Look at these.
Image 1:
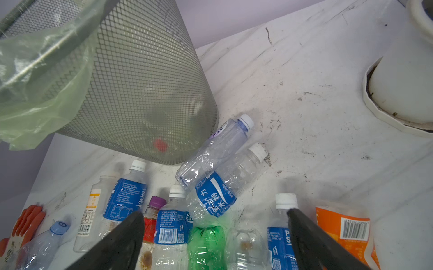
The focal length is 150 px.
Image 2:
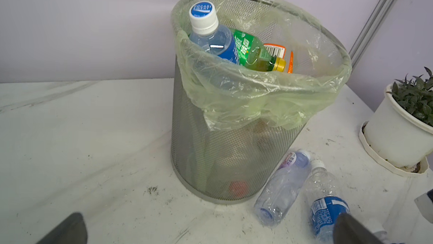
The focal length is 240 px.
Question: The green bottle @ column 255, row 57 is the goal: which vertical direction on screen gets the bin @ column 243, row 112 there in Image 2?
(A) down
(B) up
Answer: (B)

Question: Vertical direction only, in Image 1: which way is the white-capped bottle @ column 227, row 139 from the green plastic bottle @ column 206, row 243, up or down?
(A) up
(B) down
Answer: (A)

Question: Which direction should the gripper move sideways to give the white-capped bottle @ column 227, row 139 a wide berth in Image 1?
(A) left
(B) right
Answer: (A)

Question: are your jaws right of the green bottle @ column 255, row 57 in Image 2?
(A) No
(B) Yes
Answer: (A)

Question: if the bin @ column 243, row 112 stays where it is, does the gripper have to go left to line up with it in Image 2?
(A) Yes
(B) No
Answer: (B)

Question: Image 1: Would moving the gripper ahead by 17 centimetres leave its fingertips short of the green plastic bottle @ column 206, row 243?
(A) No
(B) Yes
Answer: (A)

